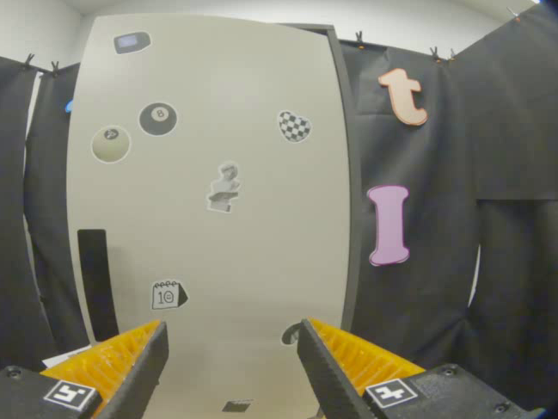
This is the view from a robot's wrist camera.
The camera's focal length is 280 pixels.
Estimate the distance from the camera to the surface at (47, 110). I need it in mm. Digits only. 868
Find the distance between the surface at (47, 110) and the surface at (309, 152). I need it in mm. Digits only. 1237
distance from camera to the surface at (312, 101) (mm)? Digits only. 374
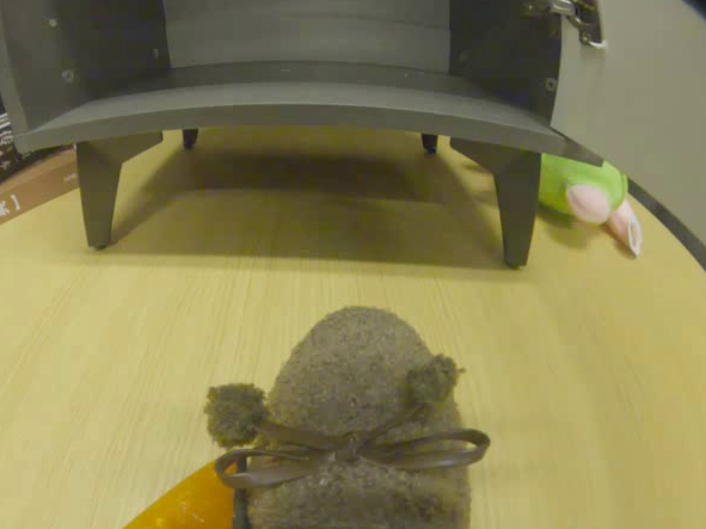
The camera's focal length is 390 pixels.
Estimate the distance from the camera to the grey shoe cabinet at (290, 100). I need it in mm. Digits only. 196
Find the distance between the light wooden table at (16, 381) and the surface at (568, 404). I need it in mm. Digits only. 347
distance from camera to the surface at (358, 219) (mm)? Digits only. 354
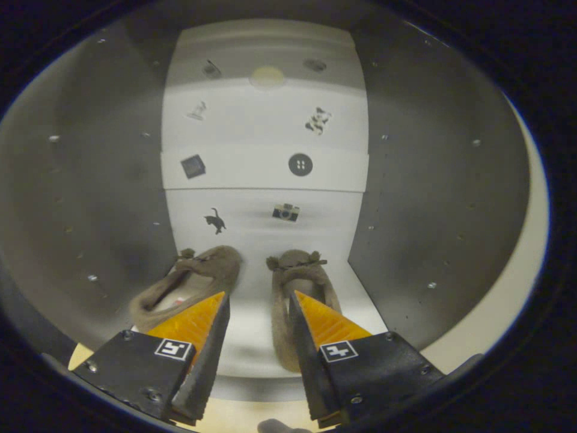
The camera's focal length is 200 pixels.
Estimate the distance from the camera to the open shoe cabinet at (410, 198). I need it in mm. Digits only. 209
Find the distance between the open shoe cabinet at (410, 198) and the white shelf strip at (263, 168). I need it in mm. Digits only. 226
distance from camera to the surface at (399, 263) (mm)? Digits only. 226
